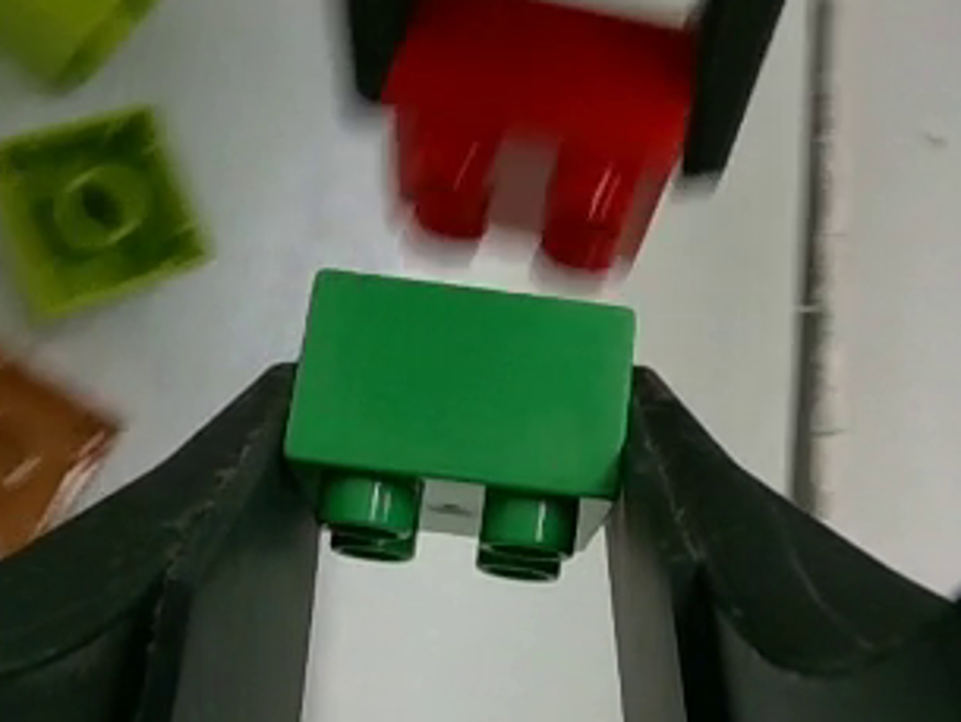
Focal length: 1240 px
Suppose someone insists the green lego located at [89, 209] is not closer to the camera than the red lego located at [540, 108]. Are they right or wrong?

right

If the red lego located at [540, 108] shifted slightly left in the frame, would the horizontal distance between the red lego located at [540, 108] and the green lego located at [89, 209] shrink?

yes

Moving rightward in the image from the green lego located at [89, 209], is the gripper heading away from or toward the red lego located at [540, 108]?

toward

